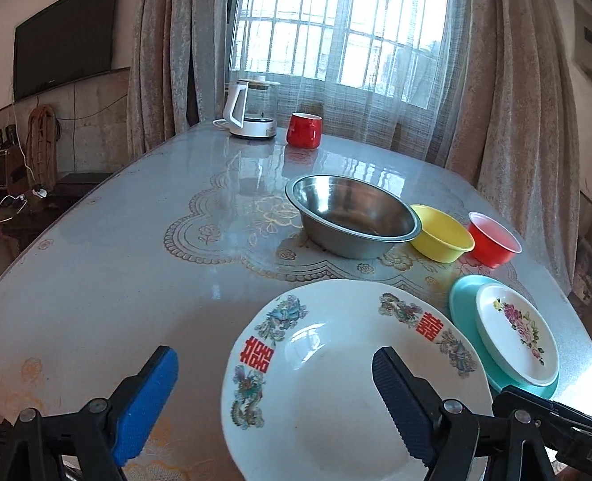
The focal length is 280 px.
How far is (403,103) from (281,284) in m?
1.160

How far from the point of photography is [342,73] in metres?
1.072

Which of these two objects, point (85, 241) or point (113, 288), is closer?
point (113, 288)

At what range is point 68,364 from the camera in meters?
0.145

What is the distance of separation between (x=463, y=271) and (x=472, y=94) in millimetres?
950

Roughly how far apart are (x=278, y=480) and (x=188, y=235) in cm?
27.4

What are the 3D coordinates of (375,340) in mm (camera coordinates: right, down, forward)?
(68, 81, 211)

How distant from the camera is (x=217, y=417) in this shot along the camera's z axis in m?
0.150

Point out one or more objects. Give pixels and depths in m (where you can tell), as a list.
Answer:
- double-happiness plate (335, 406): 0.164 m
- glass-topped table (98, 282)

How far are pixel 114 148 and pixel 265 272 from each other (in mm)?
1481

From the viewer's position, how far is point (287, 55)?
1.043m

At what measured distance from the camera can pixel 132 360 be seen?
0.168m

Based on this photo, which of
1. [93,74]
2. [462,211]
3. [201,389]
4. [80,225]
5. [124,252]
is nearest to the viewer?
[201,389]

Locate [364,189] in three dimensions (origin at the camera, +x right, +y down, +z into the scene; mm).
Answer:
(103, -78, 402)

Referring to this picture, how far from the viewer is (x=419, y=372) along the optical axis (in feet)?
0.625

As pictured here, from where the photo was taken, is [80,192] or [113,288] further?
[80,192]

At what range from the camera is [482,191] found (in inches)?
38.46

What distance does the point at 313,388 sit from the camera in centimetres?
17.3
